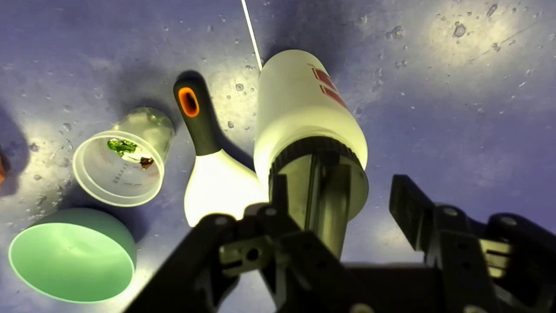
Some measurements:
Distance of pixel (266, 115) from the lens?
[A] 45.4 centimeters
[B] 25.6 centimeters
Answer: [B] 25.6 centimeters
Identify the one closer to the camera: pixel (498, 29) or pixel (200, 234).
[A] pixel (200, 234)
[B] pixel (498, 29)
Answer: [A] pixel (200, 234)
Guess how far pixel (484, 163) is from the lens.
[A] 49.9 centimeters
[B] 83.8 centimeters
[C] 29.7 centimeters
Answer: [A] 49.9 centimeters
Determine whether pixel (55, 147) or pixel (247, 28) is closer to the camera.
[A] pixel (55, 147)
[B] pixel (247, 28)
Answer: [B] pixel (247, 28)
Depth to pixel (402, 221), please.
[A] 15.1 centimeters
[B] 26.2 centimeters
[C] 8.7 centimeters
[D] 45.5 centimeters
Answer: [A] 15.1 centimeters
